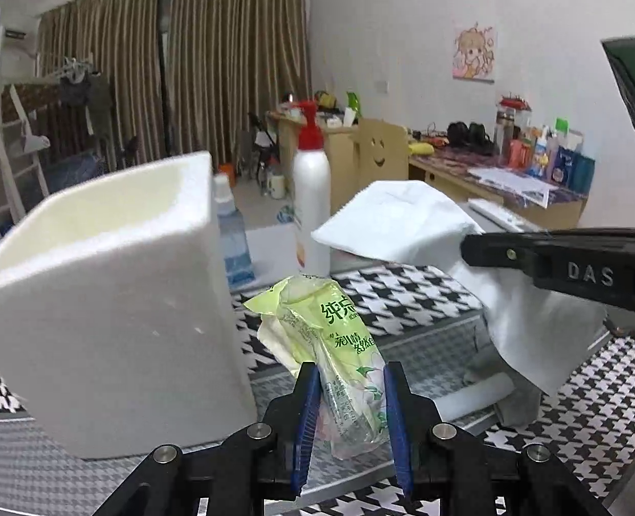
How much greater is the camera distance to the spot at x=559, y=219 than to the green tissue packet near x=335, y=343?
Answer:
0.720 metres
Which has the lower depth value, the houndstooth mat near x=578, y=425 or the spot at x=510, y=70?
Answer:
the houndstooth mat near x=578, y=425
which of the spot at x=480, y=282 and the spot at x=291, y=297 does the camera see from farther away
Answer:
the spot at x=480, y=282
The spot at x=377, y=107 and the spot at x=194, y=387: which is further from the camera?
Answer:
the spot at x=377, y=107
Could you tell me how far apart the houndstooth mat near x=578, y=425 and the spot at x=510, y=70 really are?
Answer:
1.483 metres
